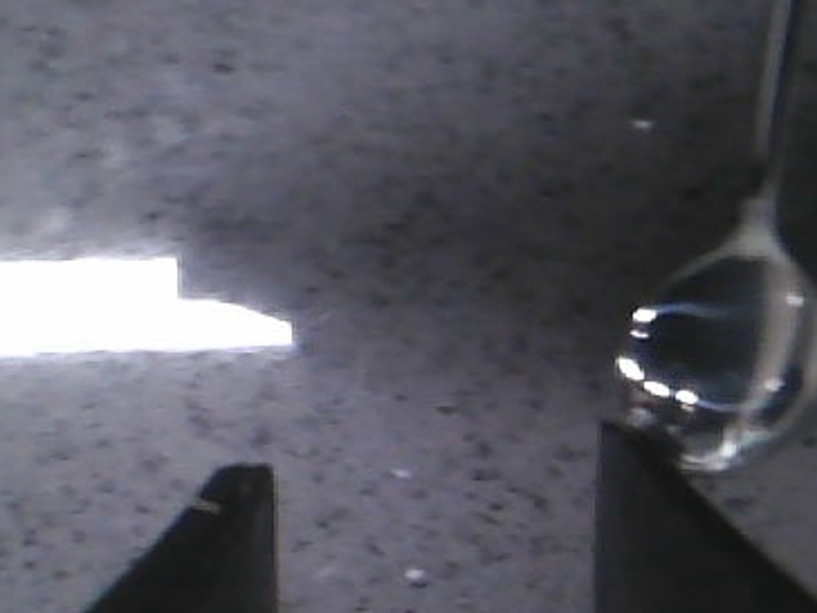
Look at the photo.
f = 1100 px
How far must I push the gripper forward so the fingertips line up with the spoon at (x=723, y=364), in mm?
83 mm
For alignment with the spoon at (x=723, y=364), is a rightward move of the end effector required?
yes
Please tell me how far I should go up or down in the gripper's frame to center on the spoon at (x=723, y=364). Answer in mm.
21 mm down
